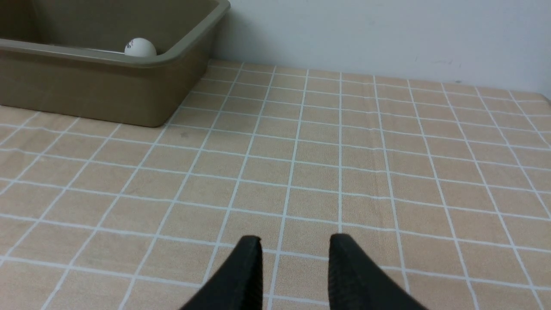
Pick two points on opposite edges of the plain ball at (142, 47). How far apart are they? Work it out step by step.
Real size: about 3.6 cm
Edge pixels: (125, 47), (154, 47)
Apparent size = 154 - 125 = 29 px
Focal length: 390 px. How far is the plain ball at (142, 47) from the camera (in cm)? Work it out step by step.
Distance from the camera = focal length * real size / apparent size = 390 * 3.6 / 29 = 48.4 cm
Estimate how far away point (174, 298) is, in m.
0.261
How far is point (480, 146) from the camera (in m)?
0.440
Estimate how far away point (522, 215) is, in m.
0.352
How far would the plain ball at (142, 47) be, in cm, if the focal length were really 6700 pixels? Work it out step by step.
Distance from the camera = focal length * real size / apparent size = 6700 * 3.6 / 29 = 831.7 cm
